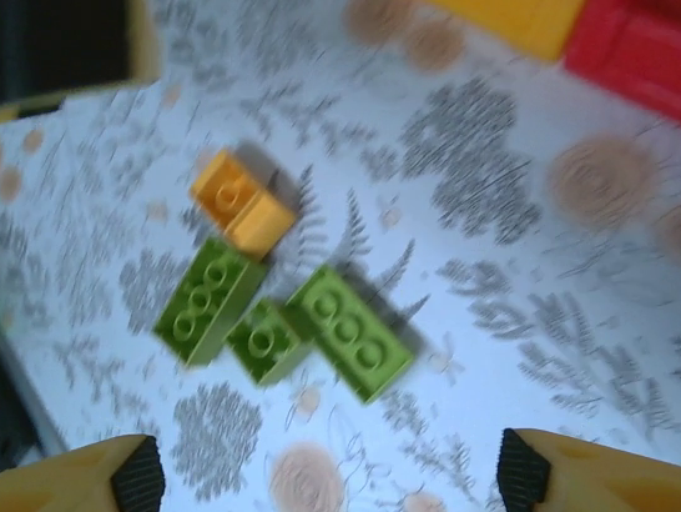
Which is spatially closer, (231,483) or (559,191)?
(559,191)

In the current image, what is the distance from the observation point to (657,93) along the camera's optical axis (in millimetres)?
179

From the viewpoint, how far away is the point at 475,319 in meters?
0.220

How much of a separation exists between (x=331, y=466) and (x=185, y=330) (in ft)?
0.337

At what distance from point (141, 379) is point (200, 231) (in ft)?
0.312

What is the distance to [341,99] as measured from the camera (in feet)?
0.876

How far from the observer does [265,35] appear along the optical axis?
0.295 m

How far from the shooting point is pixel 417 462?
0.717 ft

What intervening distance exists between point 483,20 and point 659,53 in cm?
7.0

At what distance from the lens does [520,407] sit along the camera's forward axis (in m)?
0.207

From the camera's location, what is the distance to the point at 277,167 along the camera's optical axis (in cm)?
27.5

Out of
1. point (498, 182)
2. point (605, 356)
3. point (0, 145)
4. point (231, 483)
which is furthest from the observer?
point (0, 145)

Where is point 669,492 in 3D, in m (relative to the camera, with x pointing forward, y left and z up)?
(0.070, -0.047, -0.034)

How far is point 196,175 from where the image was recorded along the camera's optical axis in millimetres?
296

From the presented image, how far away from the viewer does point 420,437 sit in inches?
8.66

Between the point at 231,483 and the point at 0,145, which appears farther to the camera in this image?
the point at 0,145

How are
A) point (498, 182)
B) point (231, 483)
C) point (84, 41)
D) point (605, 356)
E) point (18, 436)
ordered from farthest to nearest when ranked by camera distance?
1. point (18, 436)
2. point (231, 483)
3. point (498, 182)
4. point (605, 356)
5. point (84, 41)

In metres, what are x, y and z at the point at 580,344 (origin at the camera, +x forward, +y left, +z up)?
(0.203, -0.099, -0.036)

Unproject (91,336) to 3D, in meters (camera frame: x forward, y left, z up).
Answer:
(0.306, 0.161, -0.052)

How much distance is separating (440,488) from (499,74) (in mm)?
193

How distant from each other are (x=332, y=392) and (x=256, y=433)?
4.9cm

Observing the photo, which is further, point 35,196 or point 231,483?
point 35,196

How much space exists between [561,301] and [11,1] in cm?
21.2
